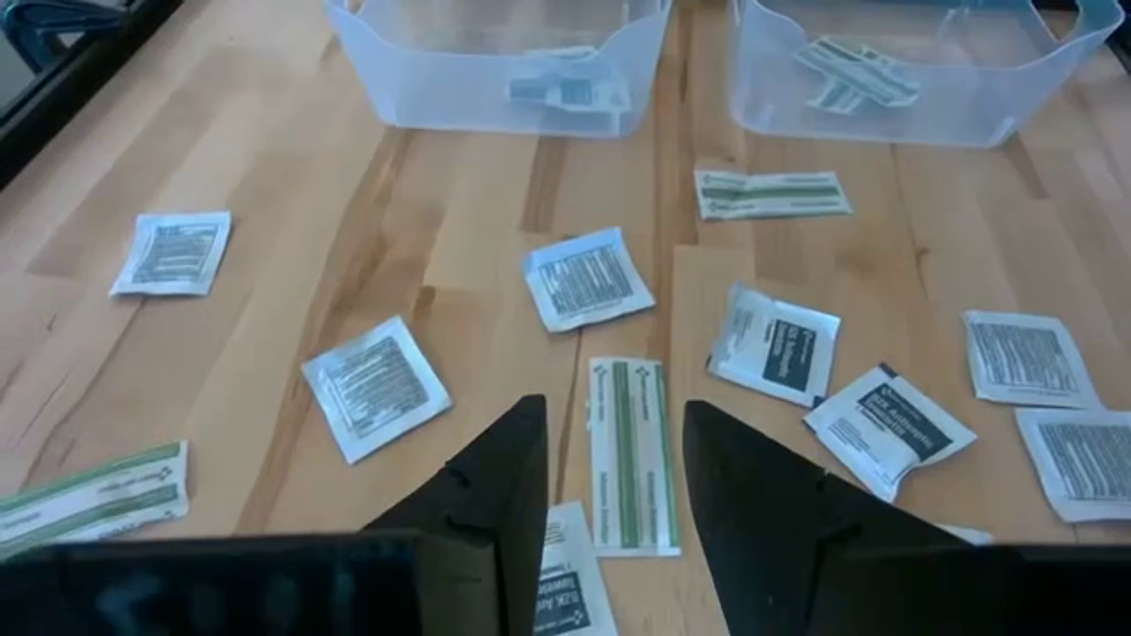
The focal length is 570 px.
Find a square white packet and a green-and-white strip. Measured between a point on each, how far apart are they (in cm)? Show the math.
Square white packet: pixel (375, 382), depth ≈ 26.7 cm
Green-and-white strip: pixel (630, 444), depth ≈ 25.1 cm
Offset across the image ≈ 12.0 cm
Depth offset = 26.7 - 25.1 = 1.6 cm
Distance = sqrt(offset across the image^2 + depth offset^2) = sqrt(12.0^2 + 1.6^2) = 12.1 cm
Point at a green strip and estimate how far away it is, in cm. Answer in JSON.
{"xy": [166, 451], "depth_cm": 25.0}
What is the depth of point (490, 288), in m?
0.299
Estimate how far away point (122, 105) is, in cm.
38.8
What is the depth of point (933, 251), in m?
0.312
